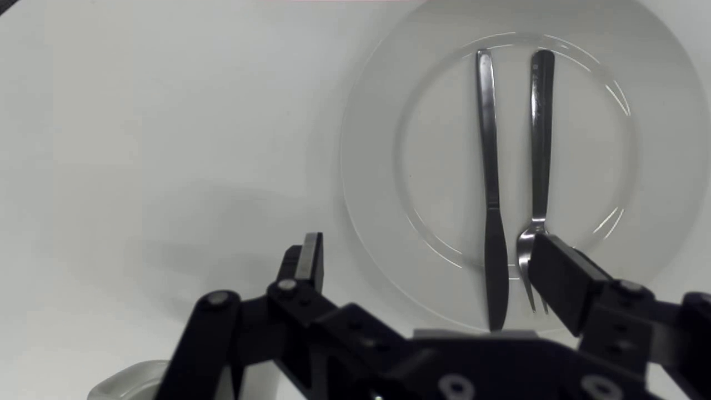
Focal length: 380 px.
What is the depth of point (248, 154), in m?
0.300
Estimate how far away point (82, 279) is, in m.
0.312
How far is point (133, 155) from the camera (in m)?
0.304
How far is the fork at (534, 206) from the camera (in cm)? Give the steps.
Real size ~ 17.9 cm
Edges: (527, 295), (547, 50)
Size in the image = sqrt((547 - 527)**2 + (295 - 50)**2) = 246 px
Distance = focal length * real size / size in the image = 380 * 17.9 / 246 = 27.7 cm
